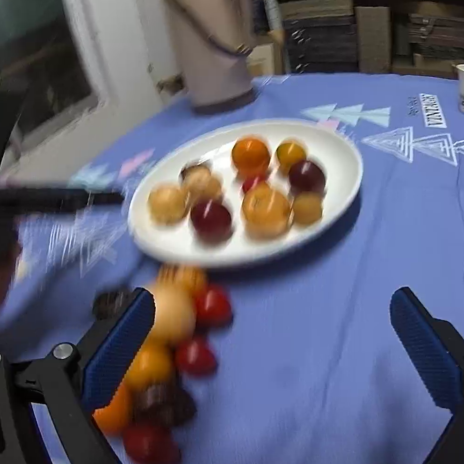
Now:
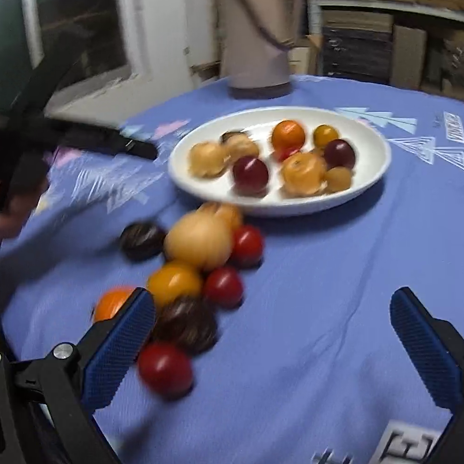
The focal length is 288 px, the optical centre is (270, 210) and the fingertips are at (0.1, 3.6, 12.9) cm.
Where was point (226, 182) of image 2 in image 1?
[187, 233]
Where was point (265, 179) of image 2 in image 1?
[227, 221]
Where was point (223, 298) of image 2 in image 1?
[196, 371]
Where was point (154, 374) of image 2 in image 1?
[139, 454]
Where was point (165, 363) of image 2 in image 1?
[148, 444]
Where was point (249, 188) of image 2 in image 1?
[211, 236]
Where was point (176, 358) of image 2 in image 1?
[157, 439]
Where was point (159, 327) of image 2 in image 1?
[136, 413]
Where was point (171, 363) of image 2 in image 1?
[153, 444]
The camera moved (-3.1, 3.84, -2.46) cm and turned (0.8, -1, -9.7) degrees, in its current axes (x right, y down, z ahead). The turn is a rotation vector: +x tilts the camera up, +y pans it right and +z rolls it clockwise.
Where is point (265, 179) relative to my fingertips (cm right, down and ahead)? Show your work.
In image 1: (227, 221)
Lens distortion: small
Without the rotation = (227, 221) rotated by (-0.8, 1, 9.7) degrees = (231, 218)
Shift in y = 218 - 179 = 39 px
Pixels from centre = 218 - 210 = 8 px
Depth = (focal length * move down - pixels from centre * move ahead) / shift = (288 * 3.84 - 8 * (-2.46)) / 39 = (1105.92 - (-19.68)) / 39 = 1125.6 / 39 = 28.9 cm
Right of the camera = (x - centre x) * depth / focal length = (265 - 270) * 28.9 / 288 = -0.5 cm
Down from the camera = (y - centre y) * depth / focal length = (179 - 210) * 28.9 / 288 = -3.1 cm
Offset = (right, down, depth) - fingertips = (-0.5, -3.1, 28.9) - (0.1, 3.6, 12.9) = (-0.6, -6.7, 16.0) cm
If I closed now, would that point be between the fingertips? no
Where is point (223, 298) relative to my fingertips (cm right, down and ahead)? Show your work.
In image 1: (196, 371)
Lens distortion: too large to triangulate
Depth by eye ≈ 18.7 cm
Right of the camera ≈ -3.2 cm
Down from the camera ≈ 5.9 cm
Offset = (right, down, depth) - fingertips = (-3.2, 5.9, 18.7) - (0.1, 3.6, 12.9) = (-3.3, 2.3, 5.8) cm
If I closed now, would that point be between the fingertips? no
